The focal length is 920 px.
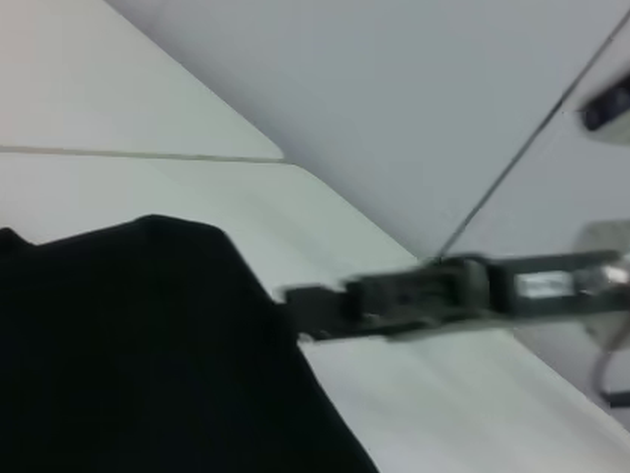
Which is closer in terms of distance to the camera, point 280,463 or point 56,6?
point 280,463

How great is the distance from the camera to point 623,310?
16.53 inches

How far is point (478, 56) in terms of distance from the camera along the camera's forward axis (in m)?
0.83

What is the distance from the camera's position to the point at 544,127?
0.81 m

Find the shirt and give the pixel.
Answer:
[47,416]

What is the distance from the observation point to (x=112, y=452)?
0.32 meters

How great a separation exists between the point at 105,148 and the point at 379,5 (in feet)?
1.18

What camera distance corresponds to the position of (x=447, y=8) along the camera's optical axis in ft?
2.73

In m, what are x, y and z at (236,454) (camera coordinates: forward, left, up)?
(0.362, 0.031, -0.086)

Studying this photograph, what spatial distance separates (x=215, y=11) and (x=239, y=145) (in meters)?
0.19

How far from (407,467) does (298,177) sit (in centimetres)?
39.1

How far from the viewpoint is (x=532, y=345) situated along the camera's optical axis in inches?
32.86

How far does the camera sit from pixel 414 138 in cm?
85.6

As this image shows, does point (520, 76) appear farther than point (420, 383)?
Yes

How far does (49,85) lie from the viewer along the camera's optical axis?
62.6cm

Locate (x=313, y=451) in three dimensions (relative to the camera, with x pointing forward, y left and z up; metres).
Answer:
(0.394, 0.001, -0.092)

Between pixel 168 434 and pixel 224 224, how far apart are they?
0.931ft

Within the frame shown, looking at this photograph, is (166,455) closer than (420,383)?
Yes
